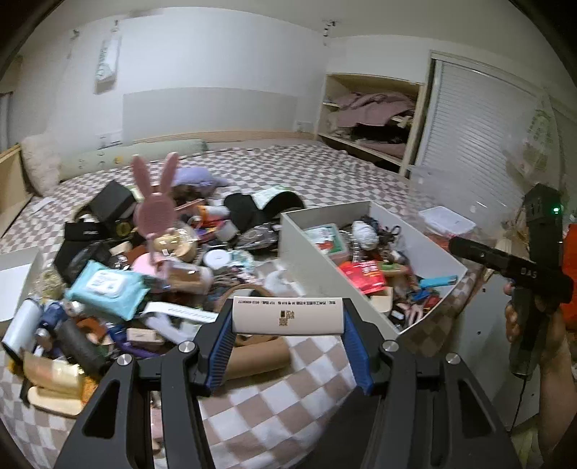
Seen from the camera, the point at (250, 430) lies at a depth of 7.9 inches.
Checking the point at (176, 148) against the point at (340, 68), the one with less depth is the point at (176, 148).
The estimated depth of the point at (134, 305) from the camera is 10.6 inches.
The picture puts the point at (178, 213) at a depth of 18.9 inches.
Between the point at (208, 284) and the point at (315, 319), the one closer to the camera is the point at (315, 319).
